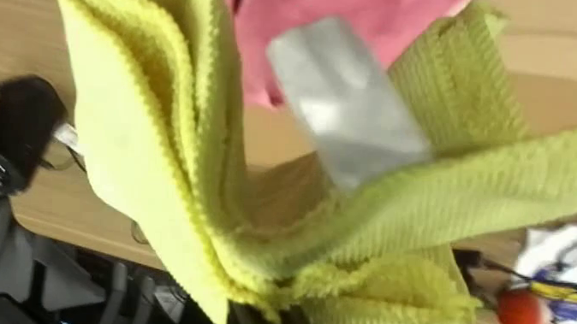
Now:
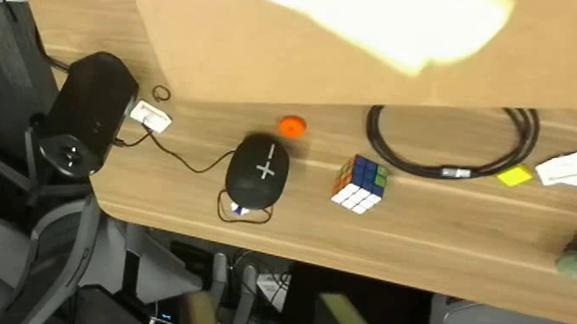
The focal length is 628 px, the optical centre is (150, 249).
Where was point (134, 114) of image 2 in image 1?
[60, 137]
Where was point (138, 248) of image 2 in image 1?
[46, 258]
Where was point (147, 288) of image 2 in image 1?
[53, 297]
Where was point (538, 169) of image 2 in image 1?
hidden
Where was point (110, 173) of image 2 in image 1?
[29, 188]
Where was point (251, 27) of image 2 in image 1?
hidden
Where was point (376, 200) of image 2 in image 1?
hidden
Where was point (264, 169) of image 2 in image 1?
hidden
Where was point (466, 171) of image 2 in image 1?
hidden
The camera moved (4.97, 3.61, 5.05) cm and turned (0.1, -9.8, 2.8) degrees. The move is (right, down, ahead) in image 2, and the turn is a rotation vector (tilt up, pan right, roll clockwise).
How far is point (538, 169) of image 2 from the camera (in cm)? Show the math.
Match in image 1: hidden, so can't triangulate
Depth by eye ≈ 87.7 cm
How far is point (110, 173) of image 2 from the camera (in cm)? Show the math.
Match in image 1: (29, 188)
Lens distortion: small
With the camera's turn undone = (29, 188) rotated by (-0.1, 9.8, -2.8) degrees = (135, 193)
Shift in x = 135 − 110 = 25 px
Pixels from centre = 135 − 150 = -15 px
Depth = (focal length × move right − pixels from centre × move ahead) ÷ shift = (628 × 4.97 − (-15) × 5.05) ÷ 25 = (3121.16 − (-75.75)) ÷ 25 = 3196.91 ÷ 25 = 127.9 cm
